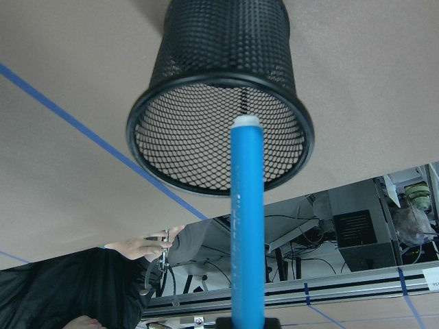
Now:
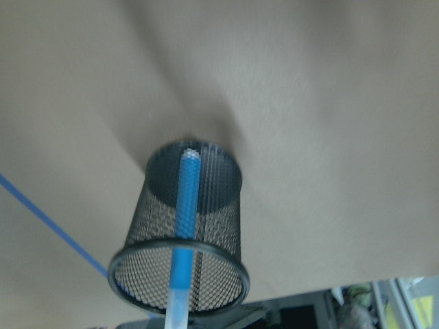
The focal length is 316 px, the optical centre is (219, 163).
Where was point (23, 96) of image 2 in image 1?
out of view
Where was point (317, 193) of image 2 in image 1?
[395, 30]
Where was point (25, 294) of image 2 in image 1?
[74, 205]
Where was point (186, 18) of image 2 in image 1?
out of view
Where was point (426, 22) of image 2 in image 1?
out of view
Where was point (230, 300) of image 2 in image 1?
[289, 167]
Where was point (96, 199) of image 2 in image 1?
[114, 82]
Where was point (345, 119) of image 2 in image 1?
out of view
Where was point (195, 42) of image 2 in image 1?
out of view
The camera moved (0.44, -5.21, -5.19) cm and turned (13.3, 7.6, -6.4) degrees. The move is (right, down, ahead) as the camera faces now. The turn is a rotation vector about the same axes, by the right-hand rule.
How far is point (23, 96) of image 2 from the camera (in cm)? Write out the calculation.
In image 1: out of view, so can't triangulate
Depth ≈ 23.3 cm
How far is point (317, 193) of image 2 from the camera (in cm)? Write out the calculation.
In image 1: (395, 30)
Lens distortion: small
With the camera's turn undone = (395, 30) rotated by (-13.3, -7.6, 6.4) degrees = (343, 131)
Shift in y = 131 - 193 = -62 px
Pixels from centre = 131 - 163 = -32 px
Depth = (focal length · move down - pixels from centre · move ahead) / shift = (316 · (-5.21) - (-32) · (-5.19)) / (-62) = (-1646.36 - 166.08) / (-62) = -1812.44 / (-62) = 29.2 cm
